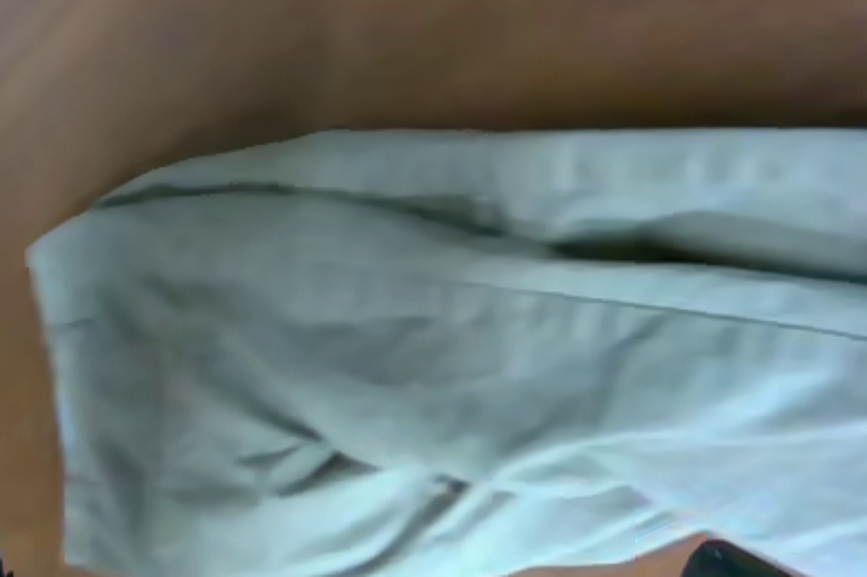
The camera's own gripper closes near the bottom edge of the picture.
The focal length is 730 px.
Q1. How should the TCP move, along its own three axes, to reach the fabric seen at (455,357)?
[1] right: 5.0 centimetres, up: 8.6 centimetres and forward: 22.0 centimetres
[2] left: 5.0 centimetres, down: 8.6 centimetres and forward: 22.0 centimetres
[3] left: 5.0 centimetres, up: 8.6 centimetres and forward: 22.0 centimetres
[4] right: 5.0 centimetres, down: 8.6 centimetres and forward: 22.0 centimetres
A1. [4] right: 5.0 centimetres, down: 8.6 centimetres and forward: 22.0 centimetres

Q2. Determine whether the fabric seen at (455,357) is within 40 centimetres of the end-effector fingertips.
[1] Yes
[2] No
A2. [1] Yes

